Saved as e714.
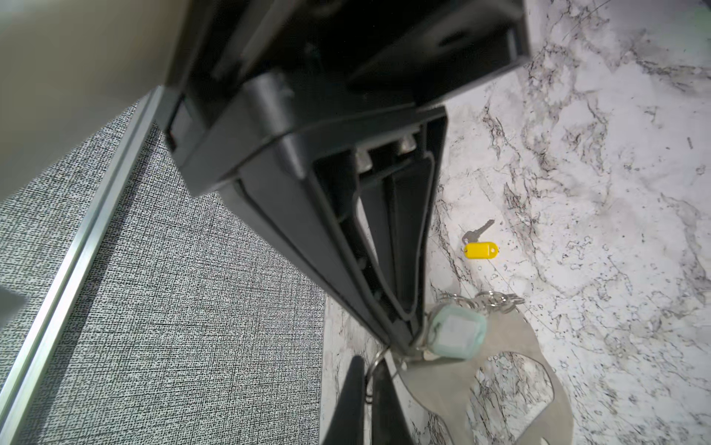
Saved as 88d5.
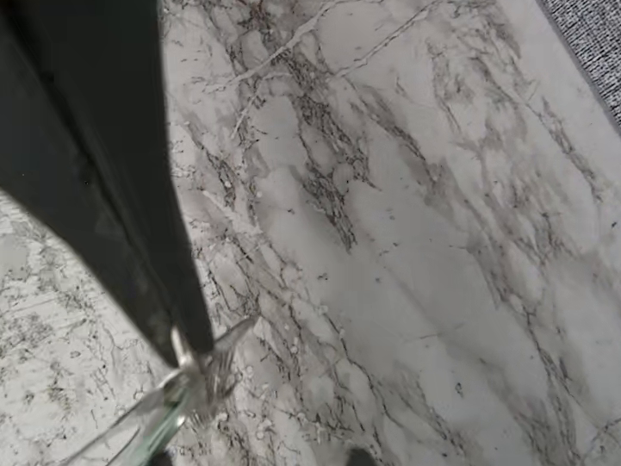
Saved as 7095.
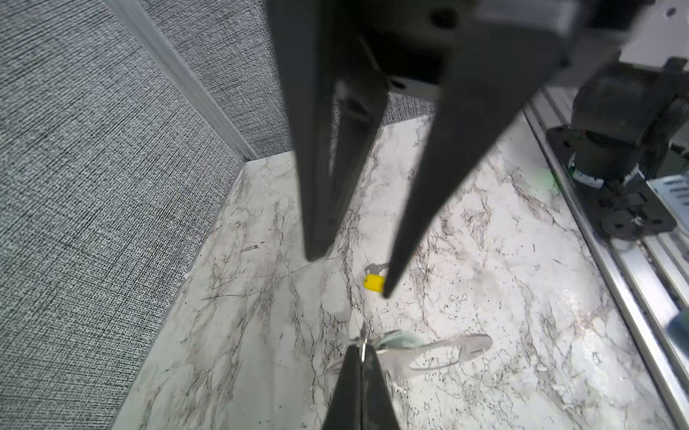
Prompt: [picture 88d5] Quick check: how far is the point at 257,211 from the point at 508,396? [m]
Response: About 0.213 m apart.

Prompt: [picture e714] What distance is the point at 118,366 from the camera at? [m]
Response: Roughly 0.424 m from the viewpoint.

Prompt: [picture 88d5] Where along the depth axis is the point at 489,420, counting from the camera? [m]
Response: Somewhere near 0.421 m.

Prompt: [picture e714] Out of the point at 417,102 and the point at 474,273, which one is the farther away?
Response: I think the point at 474,273.

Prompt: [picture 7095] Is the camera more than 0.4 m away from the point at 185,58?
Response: Yes

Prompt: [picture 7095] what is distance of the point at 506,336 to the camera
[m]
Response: Its depth is about 0.272 m.

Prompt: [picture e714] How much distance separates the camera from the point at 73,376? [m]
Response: 0.391 m, roughly.

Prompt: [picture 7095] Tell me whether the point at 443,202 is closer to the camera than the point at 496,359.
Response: Yes

